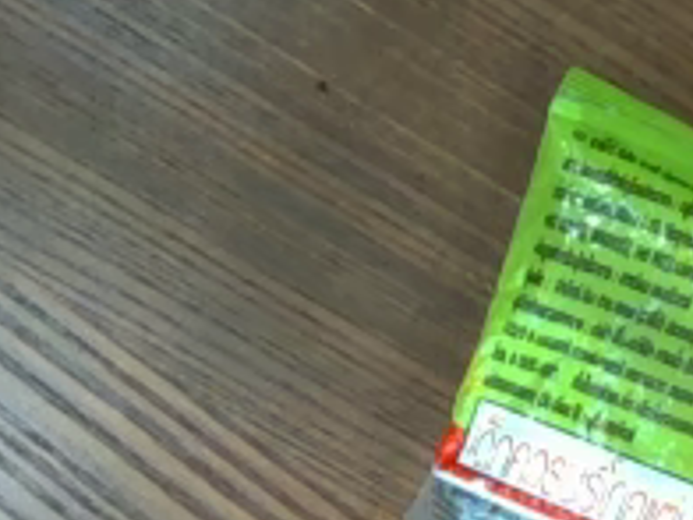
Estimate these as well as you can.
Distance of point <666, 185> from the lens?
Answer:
189 mm
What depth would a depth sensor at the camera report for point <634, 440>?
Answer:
188 mm
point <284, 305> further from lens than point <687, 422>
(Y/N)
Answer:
Y
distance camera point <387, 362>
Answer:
214 mm
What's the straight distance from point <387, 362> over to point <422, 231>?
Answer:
25 mm
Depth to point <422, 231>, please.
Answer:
211 mm
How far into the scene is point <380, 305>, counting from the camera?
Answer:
213 mm
